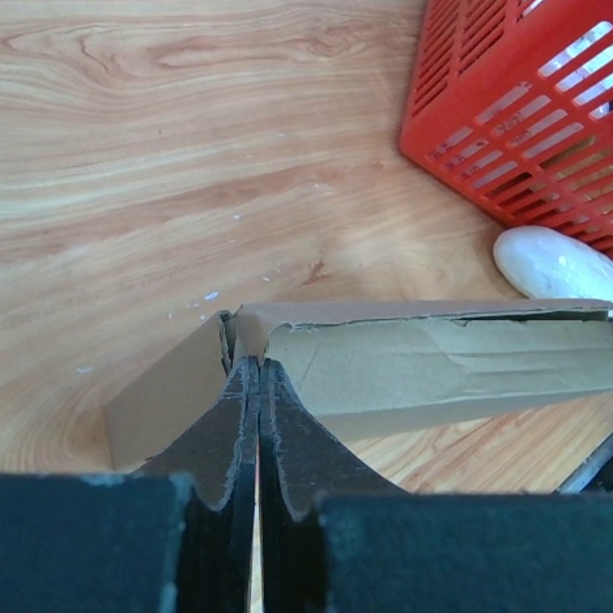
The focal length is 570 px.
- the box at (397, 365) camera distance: 180 mm
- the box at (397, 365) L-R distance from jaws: Right by 44 mm
